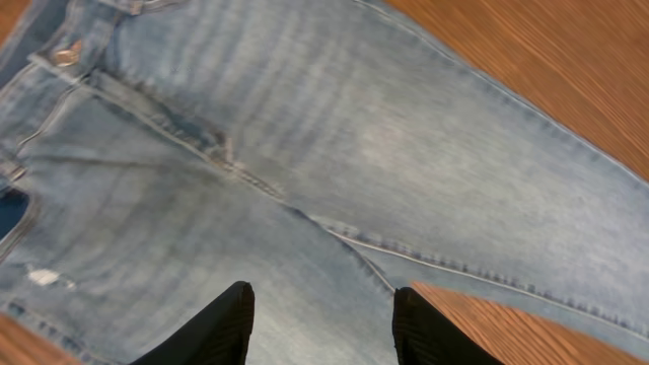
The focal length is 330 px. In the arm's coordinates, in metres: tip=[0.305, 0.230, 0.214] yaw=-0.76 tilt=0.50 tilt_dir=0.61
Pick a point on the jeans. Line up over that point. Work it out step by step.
Jeans: at (265, 142)
Going straight down, the gripper lands at: (298, 225)
Error right in the image ≈ -0.032 m
Error up in the image ≈ 0.079 m
Image right, in the arm's axes = (cos(yaw), sin(yaw)) = (cos(-0.76), sin(-0.76)) = (0.725, -0.689)
Image up, in the arm's axes = (-sin(yaw), cos(yaw)) = (0.689, 0.725)
Move = error right × image right + error up × image up = -0.032 × (0.725, -0.689) + 0.079 × (0.689, 0.725) = (0.031, 0.079) m
New position = tip + move = (0.305, 0.230) + (0.031, 0.079) = (0.336, 0.309) m
Distance to move = √(0.031² + 0.079²) = 0.085 m
Lined up before moving (within 0.02 m)? 0.085 ≥ 0.02, so no
